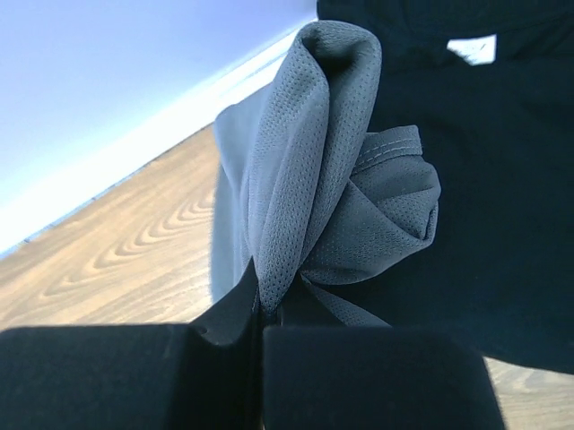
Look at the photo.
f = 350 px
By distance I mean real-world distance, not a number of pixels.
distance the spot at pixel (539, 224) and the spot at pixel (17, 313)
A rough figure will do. 560 millimetres
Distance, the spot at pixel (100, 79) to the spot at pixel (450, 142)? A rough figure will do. 246 millimetres
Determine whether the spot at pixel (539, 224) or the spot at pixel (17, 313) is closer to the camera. the spot at pixel (539, 224)
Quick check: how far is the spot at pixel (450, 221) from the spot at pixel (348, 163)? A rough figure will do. 157 millimetres
